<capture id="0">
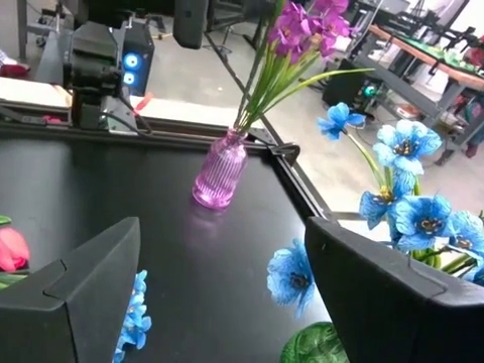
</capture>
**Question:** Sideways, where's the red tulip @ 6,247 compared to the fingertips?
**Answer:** Left by 21.2 centimetres

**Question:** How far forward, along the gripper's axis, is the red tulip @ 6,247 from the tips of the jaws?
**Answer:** Around 19.5 centimetres

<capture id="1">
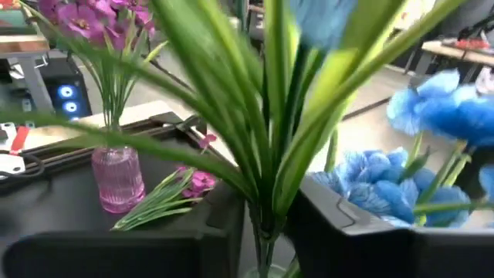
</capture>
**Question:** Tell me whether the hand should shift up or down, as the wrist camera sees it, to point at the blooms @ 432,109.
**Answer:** Up

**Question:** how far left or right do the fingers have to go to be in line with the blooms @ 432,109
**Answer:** Right by 6.4 centimetres

